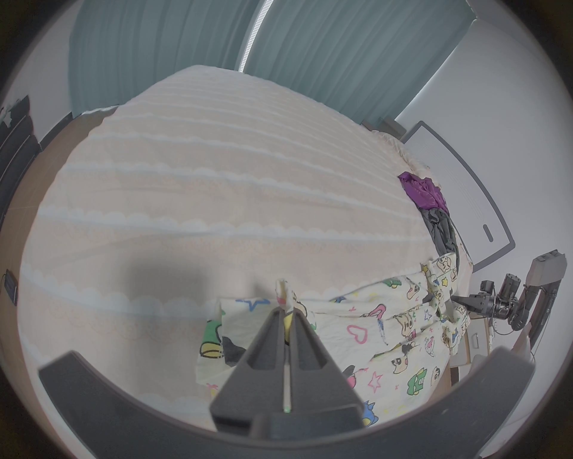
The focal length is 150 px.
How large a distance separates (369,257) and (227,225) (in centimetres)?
20.5

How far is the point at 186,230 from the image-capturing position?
5.17 inches

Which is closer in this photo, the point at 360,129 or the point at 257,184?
the point at 257,184

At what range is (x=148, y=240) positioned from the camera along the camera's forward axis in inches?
4.36

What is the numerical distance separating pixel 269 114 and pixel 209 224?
37.9 centimetres

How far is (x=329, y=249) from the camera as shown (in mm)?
192

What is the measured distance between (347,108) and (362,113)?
8.46 inches

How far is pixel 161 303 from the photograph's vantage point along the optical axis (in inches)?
3.65

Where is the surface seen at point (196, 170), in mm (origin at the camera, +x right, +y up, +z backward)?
(-112, 74, -171)

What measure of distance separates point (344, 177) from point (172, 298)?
0.361 meters

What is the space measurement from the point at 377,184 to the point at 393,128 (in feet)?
5.409

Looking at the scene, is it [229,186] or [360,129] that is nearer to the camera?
[229,186]

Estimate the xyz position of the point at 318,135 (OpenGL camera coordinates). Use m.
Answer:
(0.100, 0.282, -0.417)

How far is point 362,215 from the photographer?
0.889 feet

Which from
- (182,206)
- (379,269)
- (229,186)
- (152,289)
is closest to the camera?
(152,289)

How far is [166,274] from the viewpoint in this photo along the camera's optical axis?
105 millimetres

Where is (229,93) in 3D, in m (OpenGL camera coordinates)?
(-0.174, 0.423, -0.368)

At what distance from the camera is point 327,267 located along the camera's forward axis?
17.6 centimetres

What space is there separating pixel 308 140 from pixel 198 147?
26.5cm

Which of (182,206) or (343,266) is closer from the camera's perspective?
(182,206)

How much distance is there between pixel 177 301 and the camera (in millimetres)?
99

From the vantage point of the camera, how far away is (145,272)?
98mm

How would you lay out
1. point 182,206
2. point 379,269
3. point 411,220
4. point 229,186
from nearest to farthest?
point 182,206 → point 229,186 → point 379,269 → point 411,220
